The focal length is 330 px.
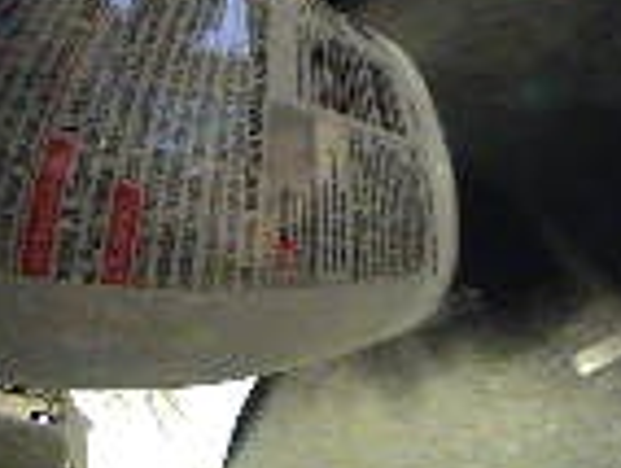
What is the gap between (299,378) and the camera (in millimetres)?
176

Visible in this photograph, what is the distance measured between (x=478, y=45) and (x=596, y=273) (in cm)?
13.1

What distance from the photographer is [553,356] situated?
3.79 inches

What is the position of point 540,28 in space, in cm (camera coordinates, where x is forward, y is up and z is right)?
(11.7, 10.3, 11.2)

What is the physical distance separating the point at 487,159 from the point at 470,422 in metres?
0.112

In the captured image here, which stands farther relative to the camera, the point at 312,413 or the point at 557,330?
the point at 312,413

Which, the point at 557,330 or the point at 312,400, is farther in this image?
the point at 312,400

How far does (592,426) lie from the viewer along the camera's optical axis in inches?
3.18

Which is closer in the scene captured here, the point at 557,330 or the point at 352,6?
the point at 557,330

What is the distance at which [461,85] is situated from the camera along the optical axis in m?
0.144

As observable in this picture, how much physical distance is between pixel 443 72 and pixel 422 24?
49 millimetres

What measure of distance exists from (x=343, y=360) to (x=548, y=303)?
9.7 cm

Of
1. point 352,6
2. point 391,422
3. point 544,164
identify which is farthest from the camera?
point 352,6

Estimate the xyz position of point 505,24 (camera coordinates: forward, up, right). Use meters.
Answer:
(0.131, 0.112, 0.100)

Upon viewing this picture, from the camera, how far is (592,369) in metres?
0.085

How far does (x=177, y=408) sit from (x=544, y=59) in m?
0.302

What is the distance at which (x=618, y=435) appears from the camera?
0.240 feet

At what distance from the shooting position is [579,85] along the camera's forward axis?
0.331 ft

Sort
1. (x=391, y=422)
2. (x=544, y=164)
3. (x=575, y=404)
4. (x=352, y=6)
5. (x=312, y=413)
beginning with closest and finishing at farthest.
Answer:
1. (x=575, y=404)
2. (x=544, y=164)
3. (x=391, y=422)
4. (x=312, y=413)
5. (x=352, y=6)

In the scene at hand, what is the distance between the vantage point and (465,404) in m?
0.116

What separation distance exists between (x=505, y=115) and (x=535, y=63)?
3.3cm

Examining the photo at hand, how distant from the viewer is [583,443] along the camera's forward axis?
0.267 ft

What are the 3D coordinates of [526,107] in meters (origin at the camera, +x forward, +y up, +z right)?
(0.118, 0.055, 0.095)
